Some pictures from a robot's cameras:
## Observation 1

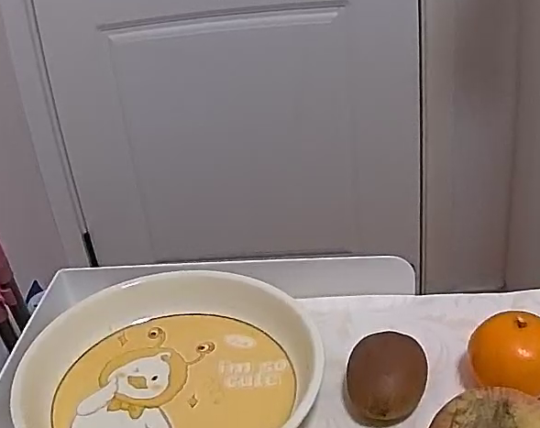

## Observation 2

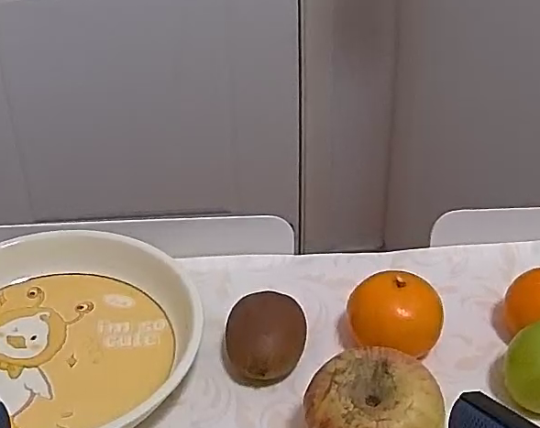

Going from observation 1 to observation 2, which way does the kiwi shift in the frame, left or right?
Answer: Left.
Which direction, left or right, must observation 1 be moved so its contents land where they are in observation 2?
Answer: Left.
